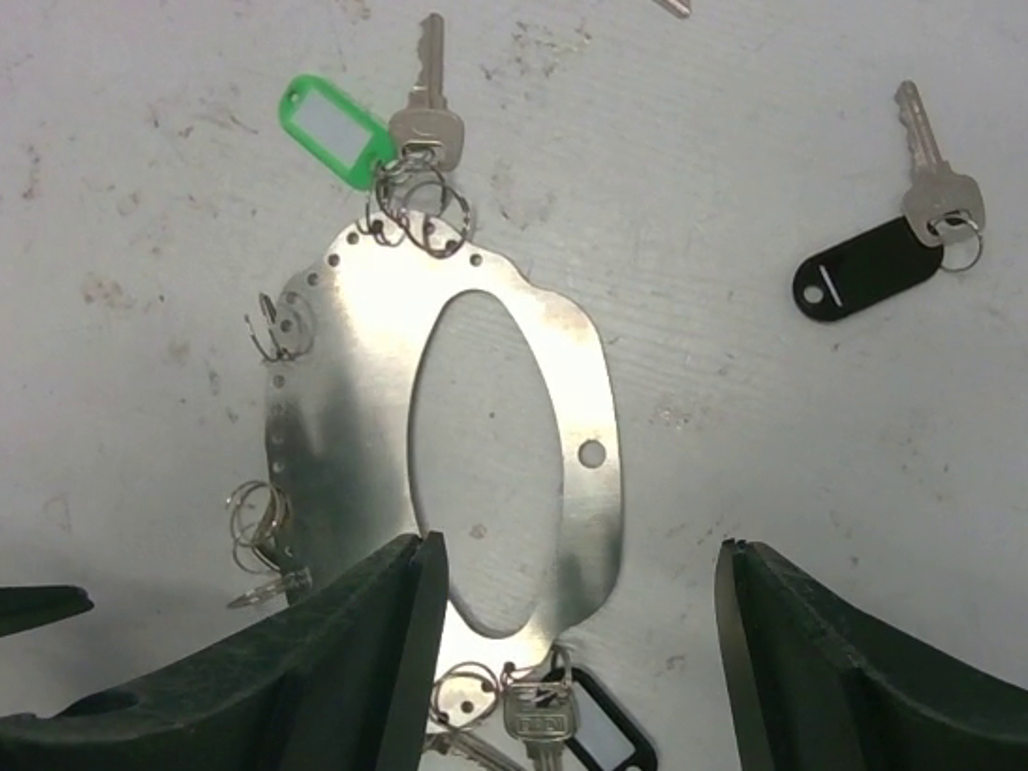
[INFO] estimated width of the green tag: 0.9 in
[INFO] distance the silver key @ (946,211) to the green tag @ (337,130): 7.9 in
